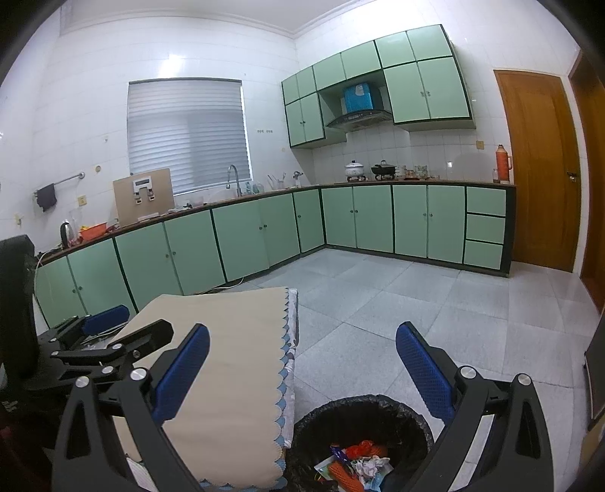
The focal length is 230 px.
direct distance the bin at x=306, y=420–point x=336, y=84: 293 cm
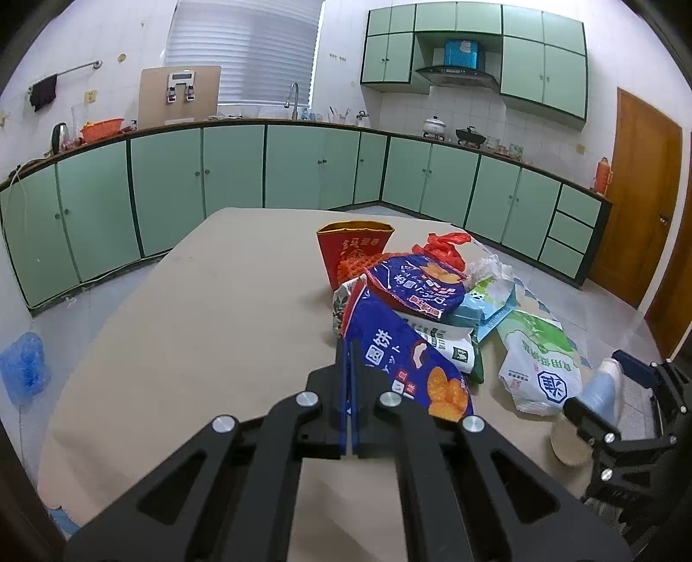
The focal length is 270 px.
direct distance point x=231, y=135–the beige table at x=181, y=328: 150 cm
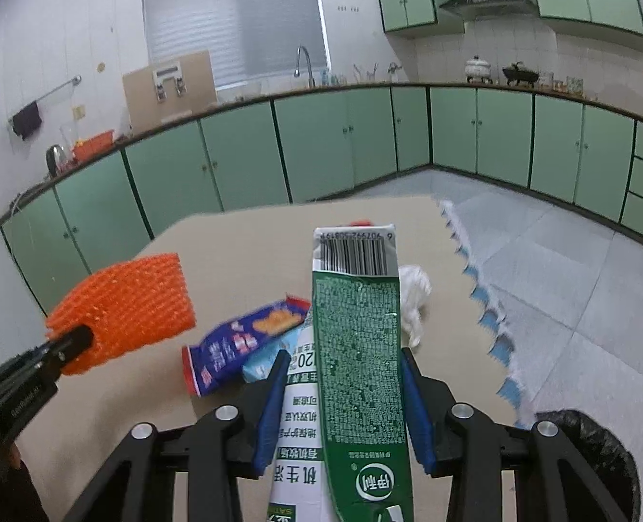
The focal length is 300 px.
direct distance point x=422, y=354–the flattened green milk carton at x=358, y=361: 14 cm
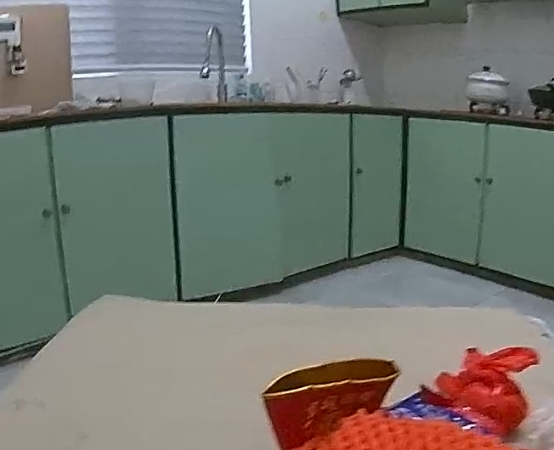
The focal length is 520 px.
direct distance point x=217, y=431–the beige table at x=107, y=441: 8 cm
